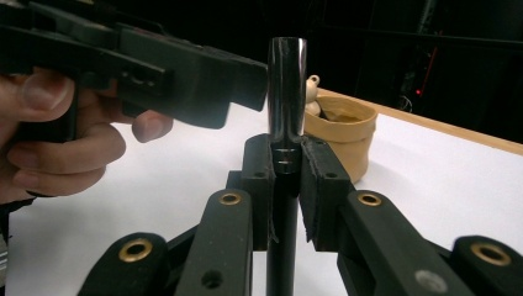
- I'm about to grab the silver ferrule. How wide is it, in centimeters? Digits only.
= 1.1
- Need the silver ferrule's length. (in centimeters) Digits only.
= 4.2
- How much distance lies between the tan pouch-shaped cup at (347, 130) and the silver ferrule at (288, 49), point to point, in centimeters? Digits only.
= 17.1
